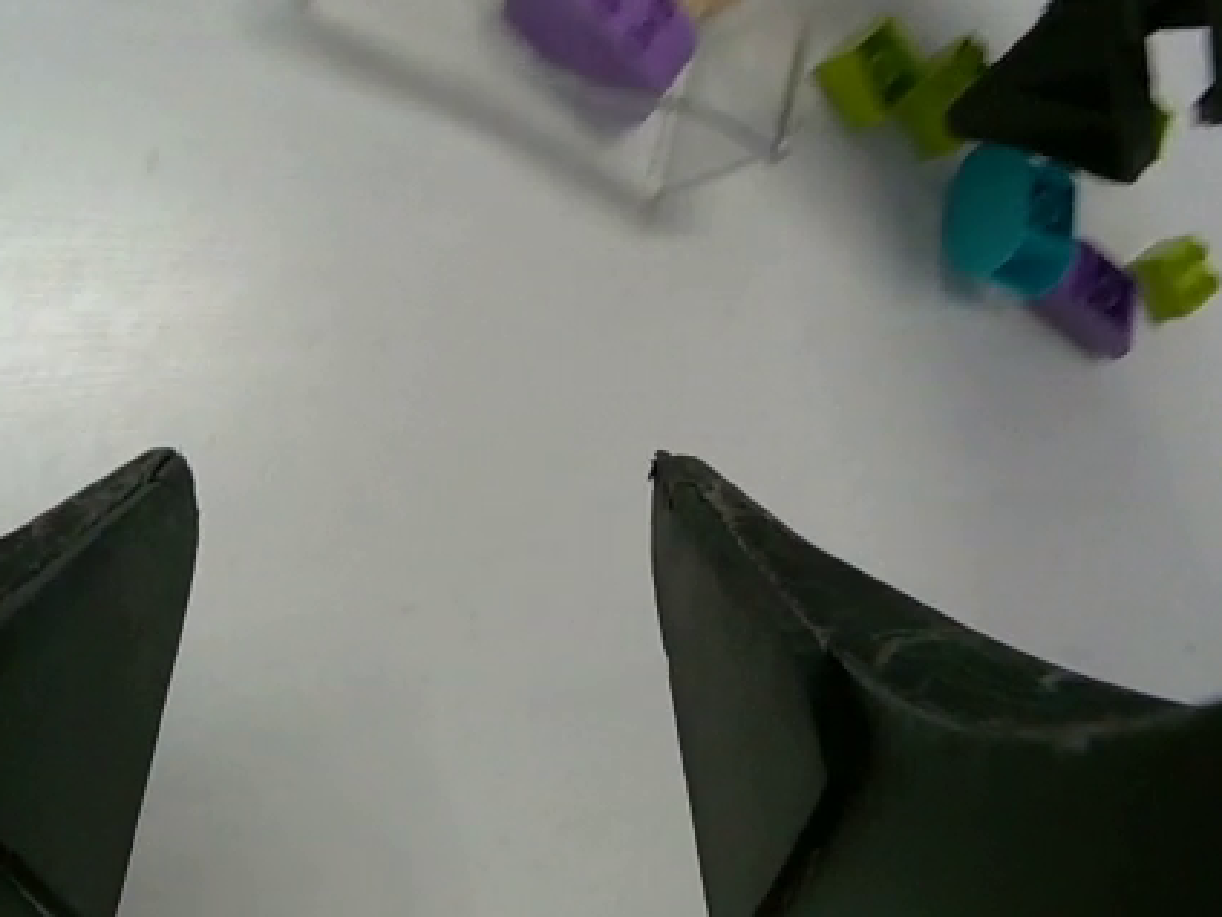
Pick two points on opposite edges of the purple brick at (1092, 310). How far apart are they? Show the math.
Physical size ~ 3.8 cm
Edge pixels: (1071, 338), (1123, 272)
Apparent size = sqrt((1123 - 1071)**2 + (338 - 272)**2) = 84 px
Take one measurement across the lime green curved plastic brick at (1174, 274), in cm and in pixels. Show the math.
Physical size ~ 3.7 cm
Edge pixels: (1162, 243), (1191, 315)
Apparent size = sqrt((1191 - 1162)**2 + (315 - 243)**2) = 78 px
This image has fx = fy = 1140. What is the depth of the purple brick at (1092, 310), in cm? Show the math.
Depth = focal length * physical size / apparent size = 1140 * 3.8 / 84 = 51.6 cm
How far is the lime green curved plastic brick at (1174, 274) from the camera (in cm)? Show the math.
Depth = focal length * physical size / apparent size = 1140 * 3.7 / 78 = 54.1 cm
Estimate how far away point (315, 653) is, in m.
0.336
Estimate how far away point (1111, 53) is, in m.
0.363
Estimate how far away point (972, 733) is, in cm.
5.6
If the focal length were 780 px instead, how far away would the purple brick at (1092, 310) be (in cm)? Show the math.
Depth = focal length * physical size / apparent size = 780 * 3.8 / 84 = 35.3 cm
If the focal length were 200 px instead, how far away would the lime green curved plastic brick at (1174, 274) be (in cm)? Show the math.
Depth = focal length * physical size / apparent size = 200 * 3.7 / 78 = 9.5 cm
